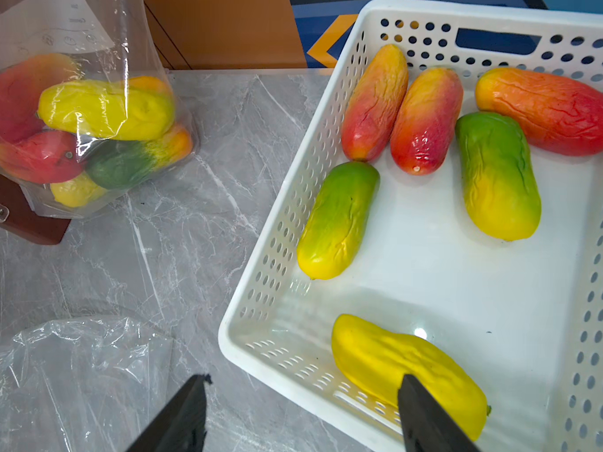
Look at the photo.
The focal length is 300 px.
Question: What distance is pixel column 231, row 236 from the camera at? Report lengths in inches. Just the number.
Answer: 13.9

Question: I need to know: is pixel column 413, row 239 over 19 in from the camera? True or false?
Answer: False.

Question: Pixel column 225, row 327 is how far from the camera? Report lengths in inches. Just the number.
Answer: 9.1

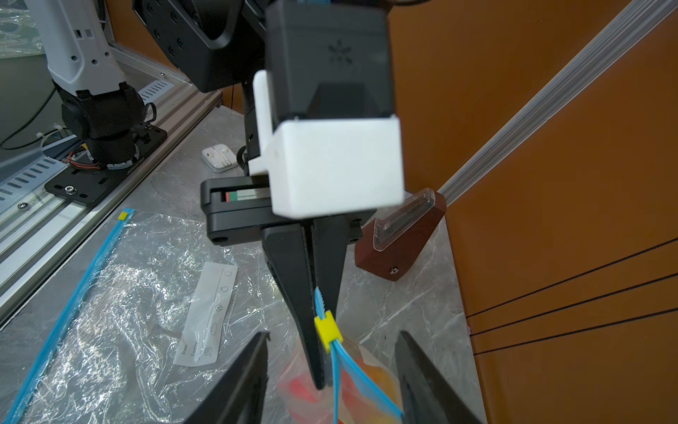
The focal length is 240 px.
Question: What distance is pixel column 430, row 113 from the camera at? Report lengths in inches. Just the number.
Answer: 24.1

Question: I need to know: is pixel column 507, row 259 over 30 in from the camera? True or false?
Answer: False.

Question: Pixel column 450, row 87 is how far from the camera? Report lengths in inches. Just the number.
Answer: 22.1

